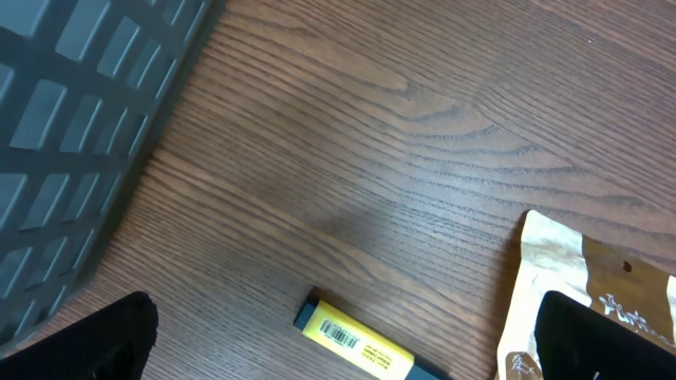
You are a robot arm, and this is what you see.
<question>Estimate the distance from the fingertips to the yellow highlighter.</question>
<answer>0.141 m</answer>
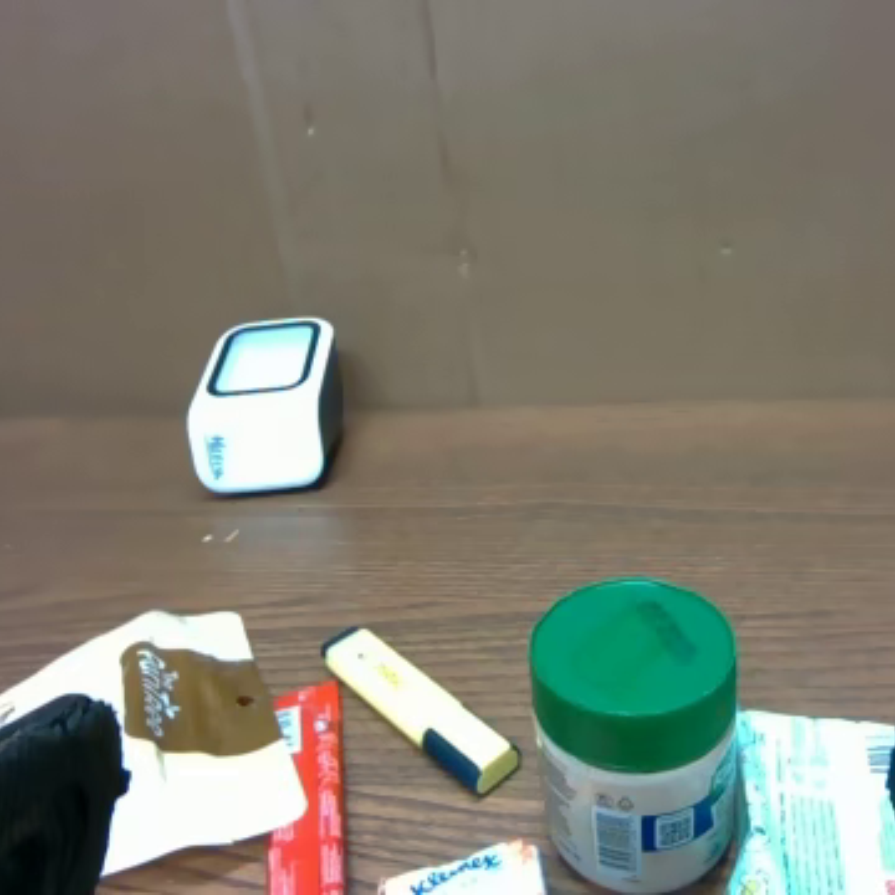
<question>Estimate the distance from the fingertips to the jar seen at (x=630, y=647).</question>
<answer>0.163 m</answer>
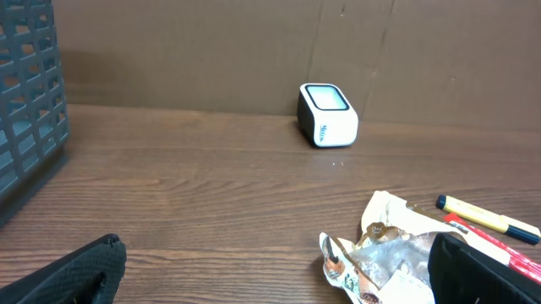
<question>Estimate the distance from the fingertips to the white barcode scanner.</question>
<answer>0.415 m</answer>
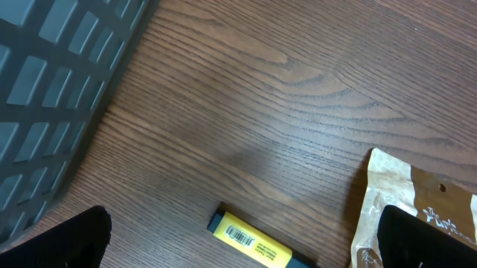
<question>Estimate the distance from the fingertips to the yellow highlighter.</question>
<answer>0.141 m</answer>
